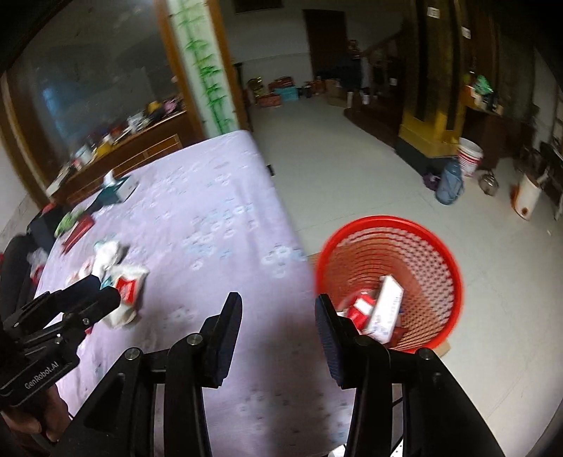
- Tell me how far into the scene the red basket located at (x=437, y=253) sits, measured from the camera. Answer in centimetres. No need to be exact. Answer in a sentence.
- The distance from the camera to the red basket located at (x=437, y=253) is 26 centimetres.
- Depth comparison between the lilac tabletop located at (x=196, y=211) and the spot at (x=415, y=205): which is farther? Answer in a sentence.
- Between the spot at (x=415, y=205) and the lilac tabletop located at (x=196, y=211), the one that lies farther from the camera is the spot at (x=415, y=205).
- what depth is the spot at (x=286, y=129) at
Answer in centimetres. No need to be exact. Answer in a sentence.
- The camera's distance to the spot at (x=286, y=129) comes out to 255 centimetres.
